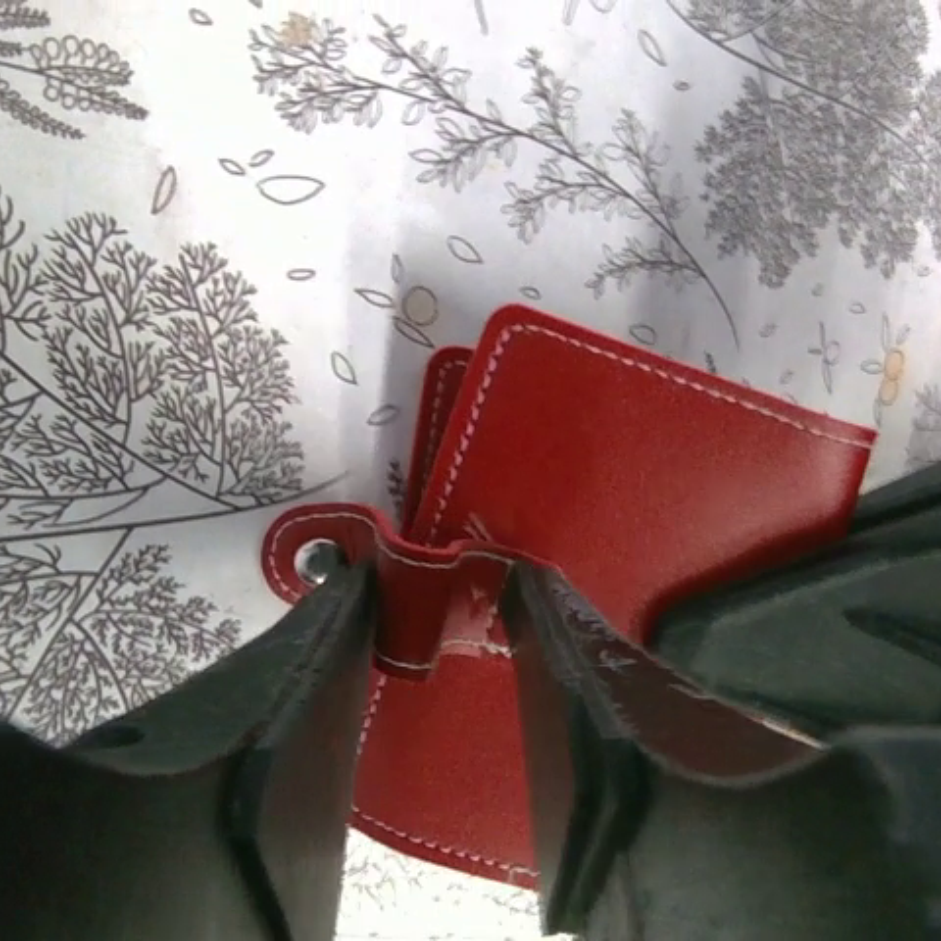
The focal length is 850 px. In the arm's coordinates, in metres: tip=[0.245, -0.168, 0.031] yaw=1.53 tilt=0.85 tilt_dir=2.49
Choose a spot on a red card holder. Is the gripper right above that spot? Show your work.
Red card holder: pixel (612, 469)
Where the gripper would land: (446, 585)
Gap right in the picture ≈ 0.023 m
Gap up in the picture ≈ 0.022 m
Picture right, in the arm's axes = (cos(yaw), sin(yaw)) = (cos(1.53), sin(1.53)) = (0.041, 0.999)
Picture up, in the arm's axes = (-sin(yaw), cos(yaw)) = (-0.999, 0.041)
Move = gap right * picture right + gap up * picture up = 0.023 * (0.041, 0.999) + 0.022 * (-0.999, 0.041) = (-0.021, 0.024) m
New position = tip + move = (0.245, -0.168) + (-0.021, 0.024) = (0.224, -0.144) m
Length of the move = sqrt((-0.021)^2 + 0.024^2) = 0.032 m
Lined up (within 0.02 m)? 0.032 >= 0.02, so no
